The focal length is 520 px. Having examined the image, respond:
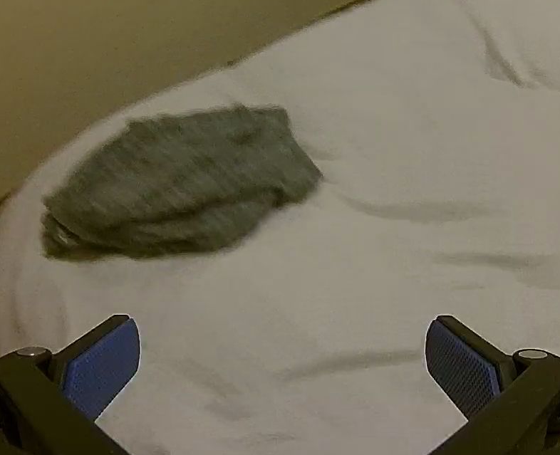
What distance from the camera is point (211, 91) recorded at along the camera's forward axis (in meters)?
0.664

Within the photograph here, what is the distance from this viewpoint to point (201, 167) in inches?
20.19

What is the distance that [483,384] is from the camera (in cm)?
10.1

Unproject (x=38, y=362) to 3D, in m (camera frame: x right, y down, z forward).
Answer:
(-0.044, 0.025, 0.089)

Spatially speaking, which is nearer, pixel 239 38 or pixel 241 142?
pixel 241 142

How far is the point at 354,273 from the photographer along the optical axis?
1.499 feet

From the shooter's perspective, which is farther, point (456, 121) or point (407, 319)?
point (456, 121)

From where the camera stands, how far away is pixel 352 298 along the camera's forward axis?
440mm

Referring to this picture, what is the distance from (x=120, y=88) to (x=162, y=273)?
117.5cm

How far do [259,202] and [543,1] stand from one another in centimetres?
58.6

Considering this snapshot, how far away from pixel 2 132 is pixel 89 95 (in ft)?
0.910

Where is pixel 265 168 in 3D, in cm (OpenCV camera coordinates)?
(-1.4, -5.8, 51.9)

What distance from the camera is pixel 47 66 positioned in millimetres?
1312

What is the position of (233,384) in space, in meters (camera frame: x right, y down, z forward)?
(-0.036, 0.122, 0.401)

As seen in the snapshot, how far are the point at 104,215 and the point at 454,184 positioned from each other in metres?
0.342

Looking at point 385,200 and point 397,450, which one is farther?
point 385,200

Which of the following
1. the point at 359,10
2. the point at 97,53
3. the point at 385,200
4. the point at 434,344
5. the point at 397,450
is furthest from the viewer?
the point at 97,53

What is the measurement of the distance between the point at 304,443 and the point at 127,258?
0.790 ft

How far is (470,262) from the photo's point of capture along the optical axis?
45.1cm

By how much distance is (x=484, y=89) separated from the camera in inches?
23.81

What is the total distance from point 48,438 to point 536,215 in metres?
0.496

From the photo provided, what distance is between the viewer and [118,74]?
1463mm

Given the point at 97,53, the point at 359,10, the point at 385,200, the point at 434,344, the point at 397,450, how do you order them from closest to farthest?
the point at 434,344
the point at 397,450
the point at 385,200
the point at 359,10
the point at 97,53
